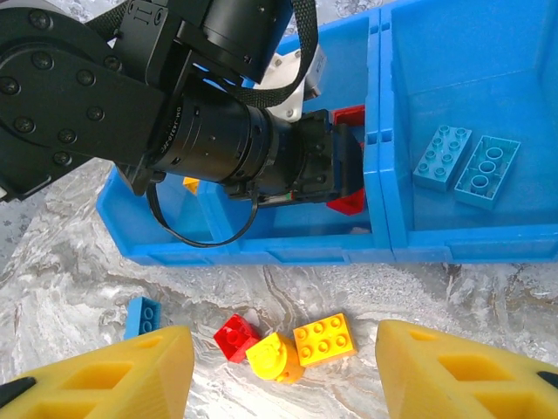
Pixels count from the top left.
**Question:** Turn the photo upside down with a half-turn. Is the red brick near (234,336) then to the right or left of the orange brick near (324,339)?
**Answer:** right

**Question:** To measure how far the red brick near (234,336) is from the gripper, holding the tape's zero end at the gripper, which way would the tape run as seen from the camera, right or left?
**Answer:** left

